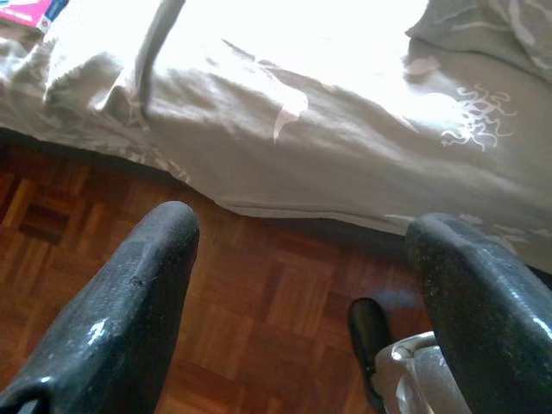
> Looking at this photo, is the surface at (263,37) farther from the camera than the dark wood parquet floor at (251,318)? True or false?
false
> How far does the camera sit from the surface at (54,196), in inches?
Close to 33.3 in.
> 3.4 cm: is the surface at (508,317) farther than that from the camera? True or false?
true
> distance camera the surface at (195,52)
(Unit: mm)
Close to 323 mm.
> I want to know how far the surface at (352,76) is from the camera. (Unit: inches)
That's 11.5 in.
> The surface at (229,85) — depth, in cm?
About 31.6 cm.
